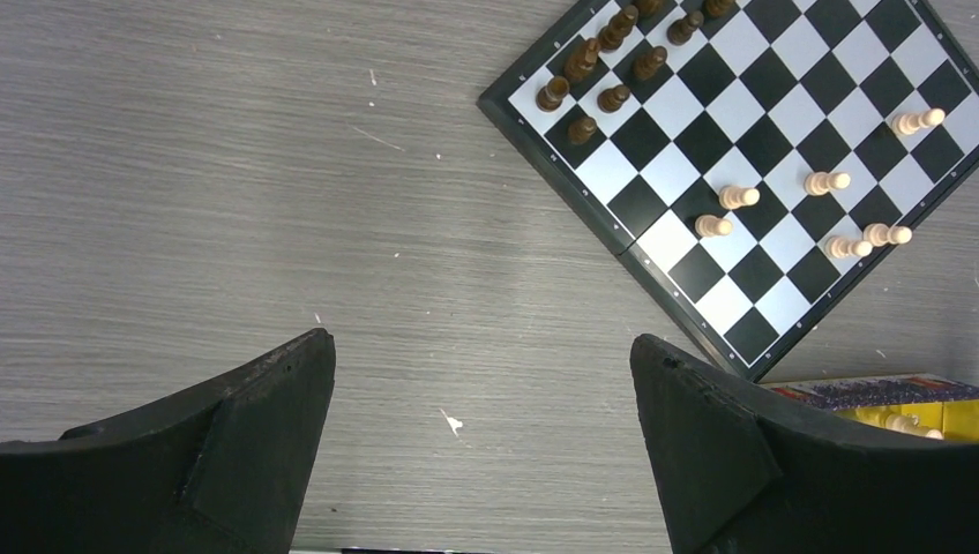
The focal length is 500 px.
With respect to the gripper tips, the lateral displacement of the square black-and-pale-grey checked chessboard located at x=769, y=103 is 7.7 inches right.
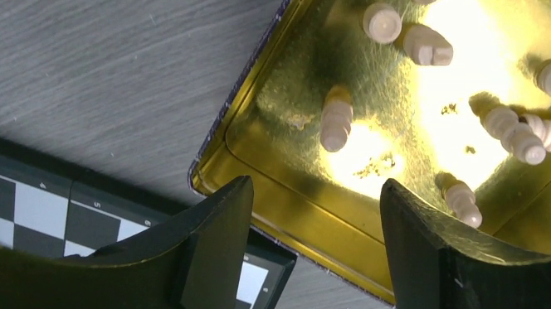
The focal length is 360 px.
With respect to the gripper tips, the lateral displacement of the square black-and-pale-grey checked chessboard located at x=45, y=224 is 6.7 inches left.
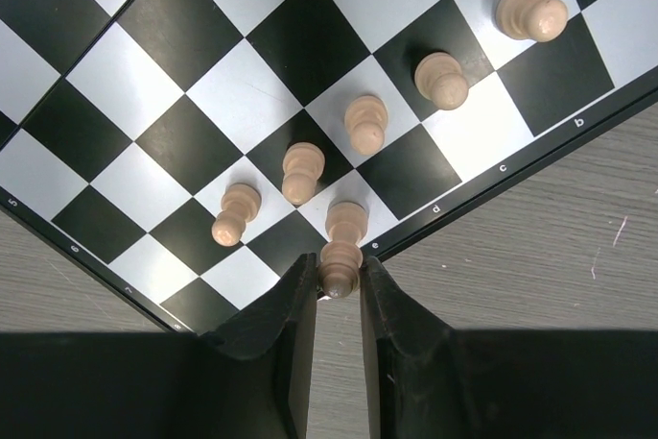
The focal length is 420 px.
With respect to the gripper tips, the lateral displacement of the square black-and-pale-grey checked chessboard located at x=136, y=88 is 2.9 inches left.
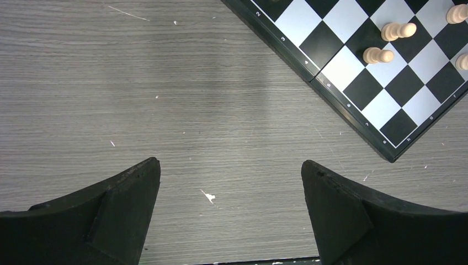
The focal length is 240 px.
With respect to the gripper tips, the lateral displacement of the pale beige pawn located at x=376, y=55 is 5.2 inches right.
